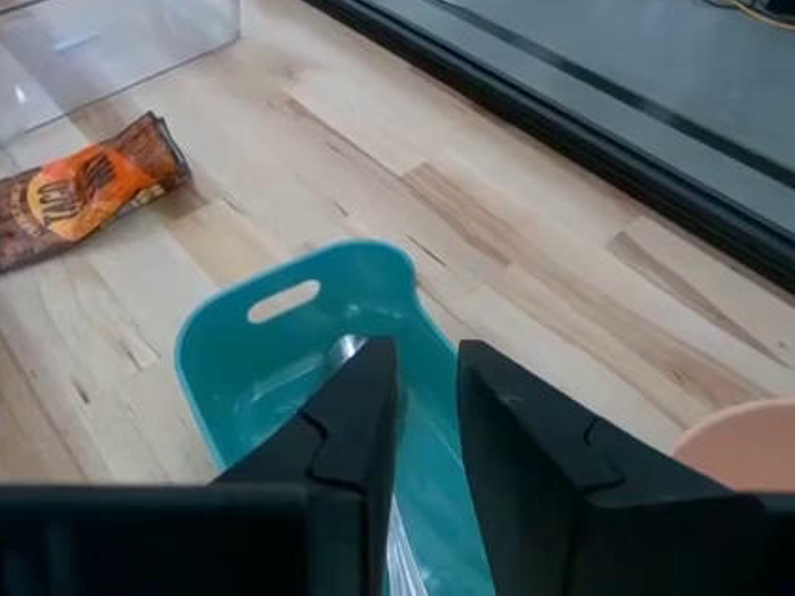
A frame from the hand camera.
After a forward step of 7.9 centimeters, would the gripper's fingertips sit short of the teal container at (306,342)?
Yes
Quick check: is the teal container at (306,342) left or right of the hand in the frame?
Left
